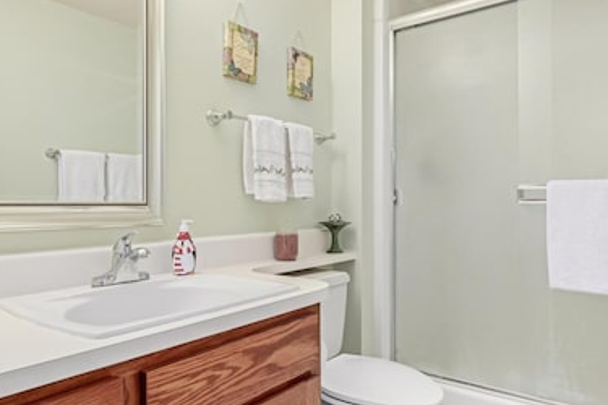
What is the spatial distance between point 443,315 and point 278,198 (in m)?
1.00

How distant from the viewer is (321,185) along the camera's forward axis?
6.59ft

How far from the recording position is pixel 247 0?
168 cm

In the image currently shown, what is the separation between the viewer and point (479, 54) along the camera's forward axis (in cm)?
187

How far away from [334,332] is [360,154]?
2.63ft

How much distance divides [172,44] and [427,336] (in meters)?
1.66

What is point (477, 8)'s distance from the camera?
184cm

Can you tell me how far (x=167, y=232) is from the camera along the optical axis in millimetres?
1424

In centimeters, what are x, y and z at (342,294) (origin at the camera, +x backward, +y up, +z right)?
(-178, -38, 17)

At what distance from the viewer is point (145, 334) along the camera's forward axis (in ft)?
2.51

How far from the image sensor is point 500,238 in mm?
1823

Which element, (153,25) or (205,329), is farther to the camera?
(153,25)

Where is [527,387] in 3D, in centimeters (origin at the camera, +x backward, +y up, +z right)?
(-173, -78, 94)

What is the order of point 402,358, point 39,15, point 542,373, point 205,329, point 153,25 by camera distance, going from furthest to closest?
point 402,358
point 542,373
point 153,25
point 39,15
point 205,329

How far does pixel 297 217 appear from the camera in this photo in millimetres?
1879

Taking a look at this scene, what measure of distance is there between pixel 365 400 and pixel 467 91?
4.54 feet

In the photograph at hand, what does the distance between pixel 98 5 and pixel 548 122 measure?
5.49 ft

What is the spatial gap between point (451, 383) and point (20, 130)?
1.87 metres

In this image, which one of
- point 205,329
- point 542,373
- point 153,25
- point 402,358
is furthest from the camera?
point 402,358

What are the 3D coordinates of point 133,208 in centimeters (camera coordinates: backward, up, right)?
(-134, -2, -50)

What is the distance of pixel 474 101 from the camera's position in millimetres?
1888

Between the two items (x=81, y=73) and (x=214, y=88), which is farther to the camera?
(x=214, y=88)

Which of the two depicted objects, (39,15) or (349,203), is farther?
(349,203)
